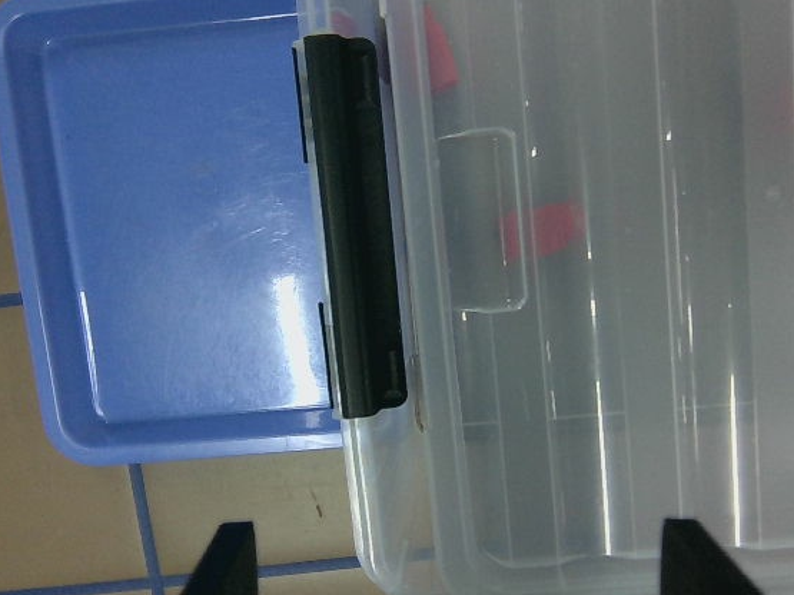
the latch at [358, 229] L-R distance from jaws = Left by 3.7 centimetres.
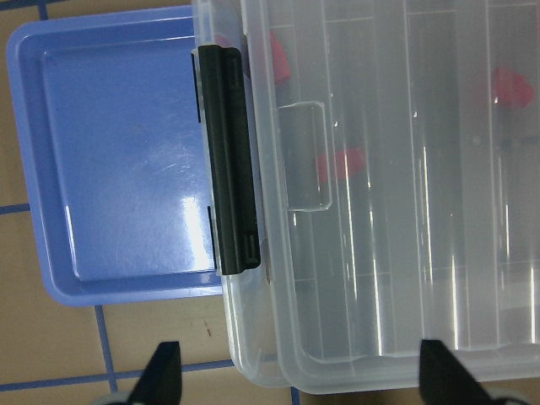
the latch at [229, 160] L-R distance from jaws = Left by 4.6 centimetres.
